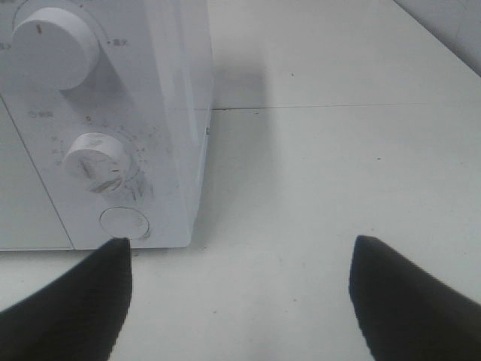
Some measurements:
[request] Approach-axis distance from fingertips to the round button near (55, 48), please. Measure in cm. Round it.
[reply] Approximately 9 cm.
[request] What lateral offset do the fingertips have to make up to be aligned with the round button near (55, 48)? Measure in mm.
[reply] My estimate is 88 mm left.
